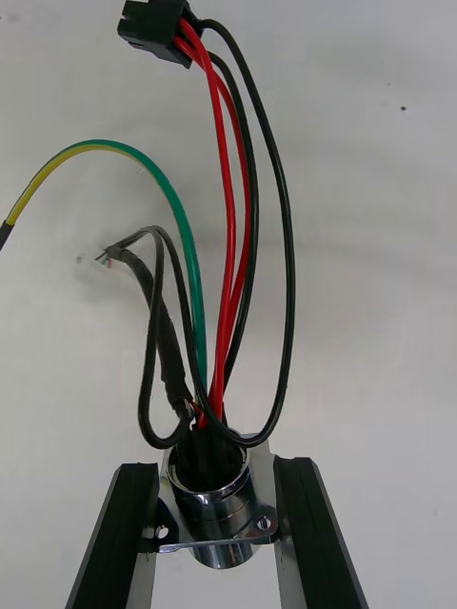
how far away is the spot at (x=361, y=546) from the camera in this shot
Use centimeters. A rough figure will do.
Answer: about 19 centimeters
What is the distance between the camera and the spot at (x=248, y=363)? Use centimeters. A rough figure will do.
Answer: about 20 centimeters
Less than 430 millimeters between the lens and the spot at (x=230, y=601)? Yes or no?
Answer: yes
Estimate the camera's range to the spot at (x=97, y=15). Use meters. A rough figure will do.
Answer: about 0.19 meters
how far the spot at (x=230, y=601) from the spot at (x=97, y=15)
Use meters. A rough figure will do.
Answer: about 0.33 meters
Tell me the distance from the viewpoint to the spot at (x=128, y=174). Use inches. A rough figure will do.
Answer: about 8 inches
